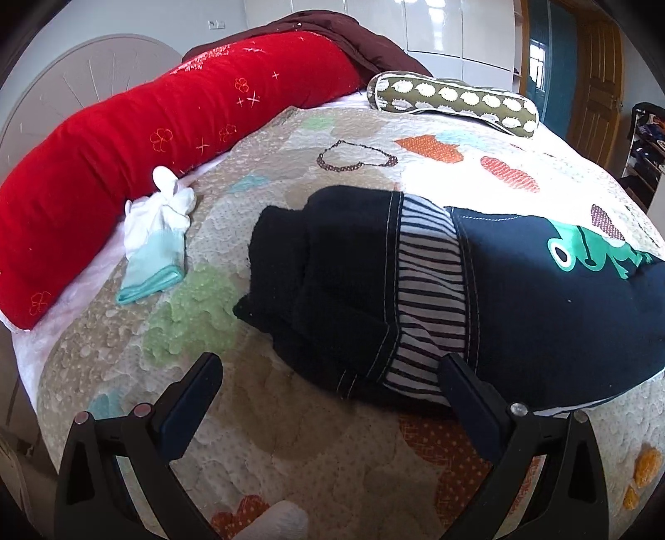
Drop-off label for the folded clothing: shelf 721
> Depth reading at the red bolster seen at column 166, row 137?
Estimated at 258 millimetres.
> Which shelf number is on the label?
The label says shelf 721.
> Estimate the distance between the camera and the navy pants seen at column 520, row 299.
118 millimetres, roughly.
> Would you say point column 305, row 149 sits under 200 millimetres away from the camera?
No
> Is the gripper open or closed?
It's open.
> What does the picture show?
A gripper reaches over a bed with a patterned quilt, where a folded dark garment with a striped panel lies near a long red pillow and a small white and teal cloth item.
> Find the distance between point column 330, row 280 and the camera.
Roughly 117 millimetres from the viewpoint.
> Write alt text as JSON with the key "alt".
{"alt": "Black gripper above a quilted bed with dark folded clothing and a long red pillow"}
